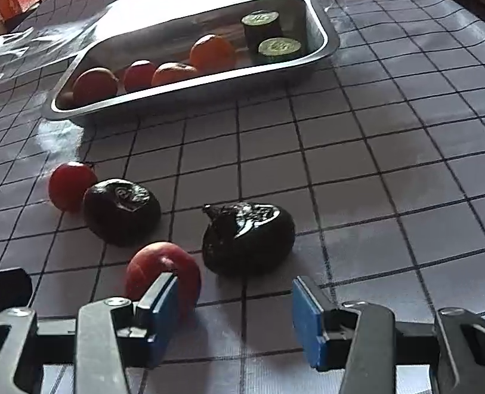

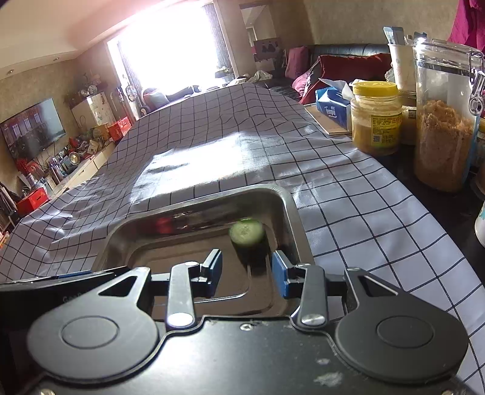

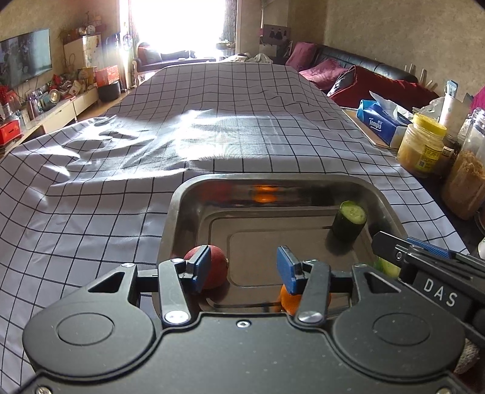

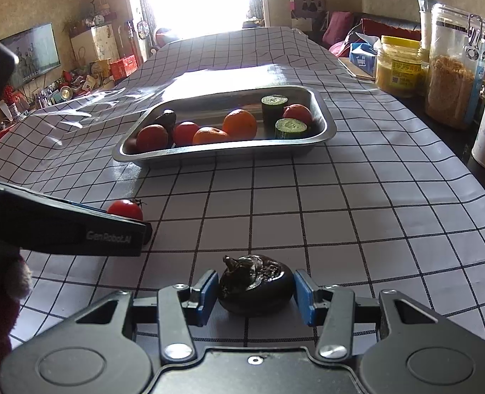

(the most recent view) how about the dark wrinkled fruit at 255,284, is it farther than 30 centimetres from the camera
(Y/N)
N
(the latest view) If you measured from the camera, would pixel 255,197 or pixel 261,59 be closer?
pixel 255,197
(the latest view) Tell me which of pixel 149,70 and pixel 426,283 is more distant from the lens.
pixel 149,70
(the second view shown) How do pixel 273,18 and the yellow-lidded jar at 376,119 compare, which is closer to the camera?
yellow-lidded jar at 376,119
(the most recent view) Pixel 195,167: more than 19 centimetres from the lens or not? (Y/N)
Y
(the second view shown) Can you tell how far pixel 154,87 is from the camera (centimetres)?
377.2
